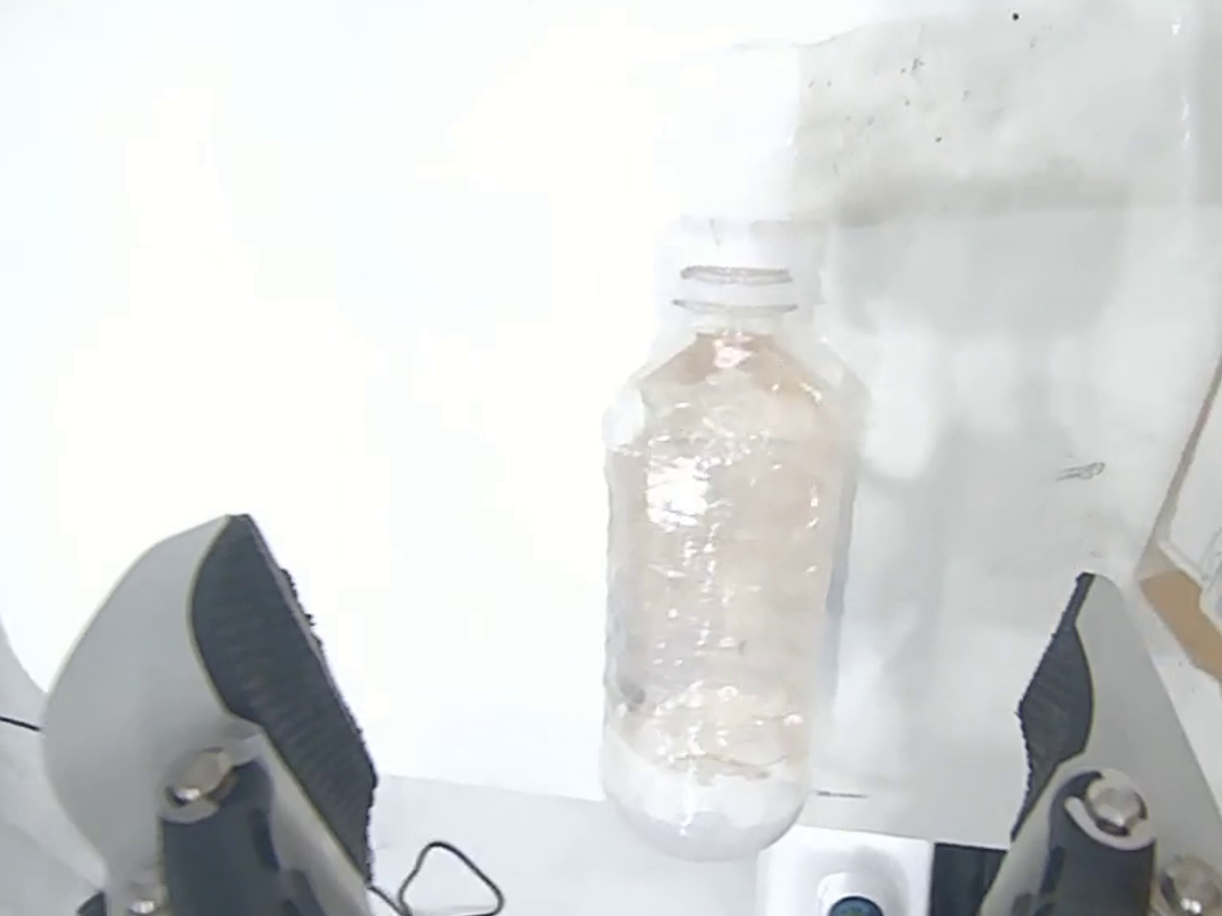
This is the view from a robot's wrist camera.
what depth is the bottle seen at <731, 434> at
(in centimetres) It's roughly 20.1cm from the lens.
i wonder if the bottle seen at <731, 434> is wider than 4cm Yes.
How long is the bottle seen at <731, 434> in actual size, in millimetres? Probably 172mm.
